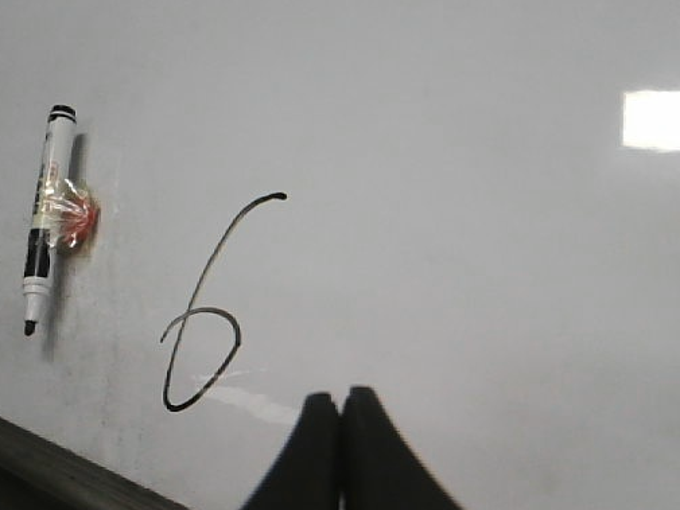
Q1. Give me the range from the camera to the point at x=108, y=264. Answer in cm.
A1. 37.2cm

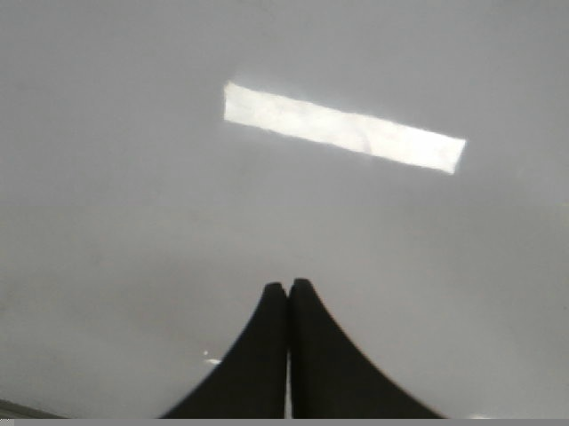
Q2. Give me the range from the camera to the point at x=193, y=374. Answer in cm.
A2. 18.6cm

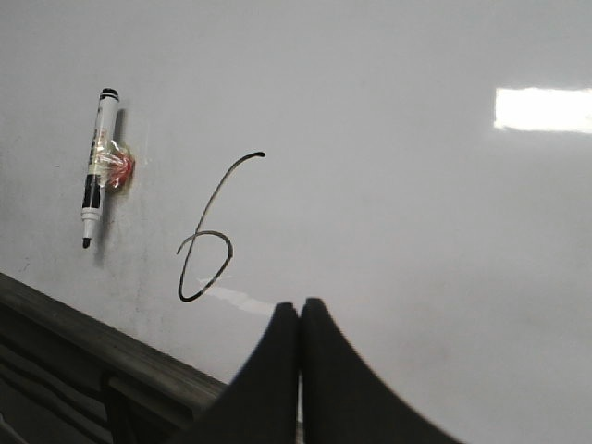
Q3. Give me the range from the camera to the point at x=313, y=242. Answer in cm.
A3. 28.2cm

